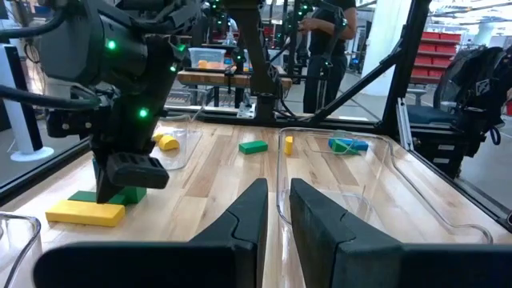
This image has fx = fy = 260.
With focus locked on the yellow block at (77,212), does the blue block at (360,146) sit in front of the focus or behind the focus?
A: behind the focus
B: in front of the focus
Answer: A
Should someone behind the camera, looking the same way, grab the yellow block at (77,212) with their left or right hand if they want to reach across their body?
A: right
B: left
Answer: A
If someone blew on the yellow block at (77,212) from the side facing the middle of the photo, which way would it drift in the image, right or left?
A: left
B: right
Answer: A
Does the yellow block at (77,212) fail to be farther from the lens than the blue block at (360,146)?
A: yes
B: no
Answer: A
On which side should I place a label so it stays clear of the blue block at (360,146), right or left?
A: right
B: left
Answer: B
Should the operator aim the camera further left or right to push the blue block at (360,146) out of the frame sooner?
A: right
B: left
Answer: B
